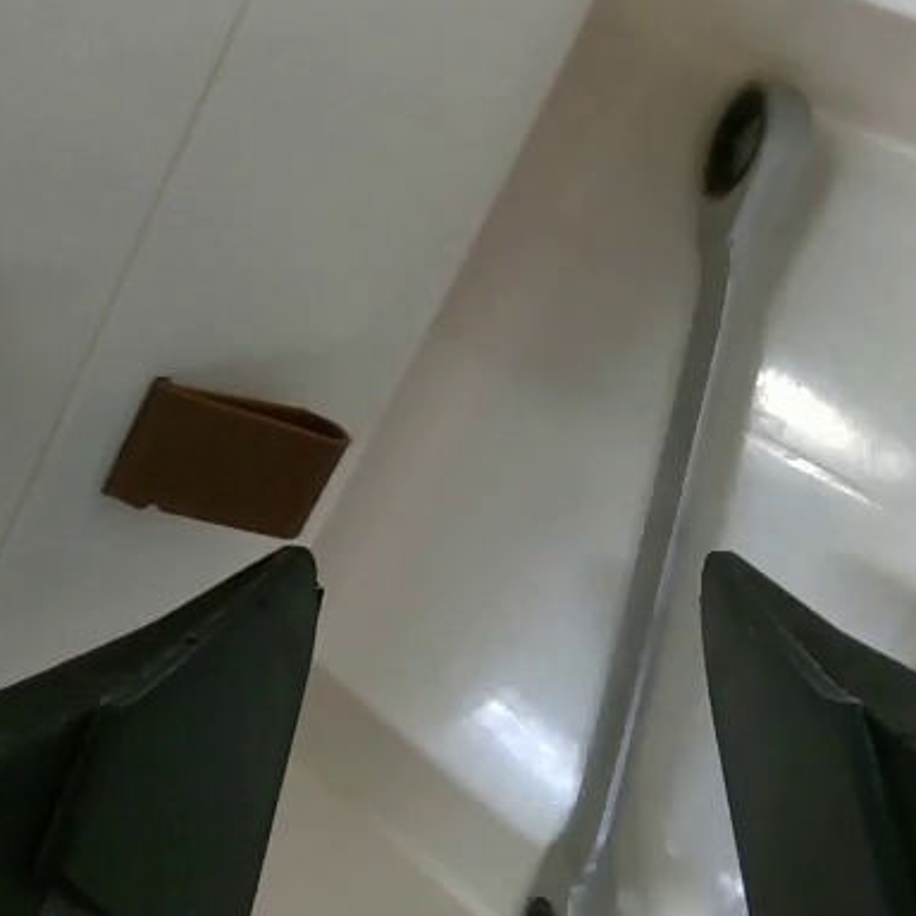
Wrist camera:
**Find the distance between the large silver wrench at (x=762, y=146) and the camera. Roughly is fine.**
It's roughly 22 centimeters from the lens.

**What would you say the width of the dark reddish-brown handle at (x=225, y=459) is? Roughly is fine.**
Looks like 2 centimeters.

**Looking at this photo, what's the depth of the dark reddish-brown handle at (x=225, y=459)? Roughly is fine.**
About 15 centimeters.

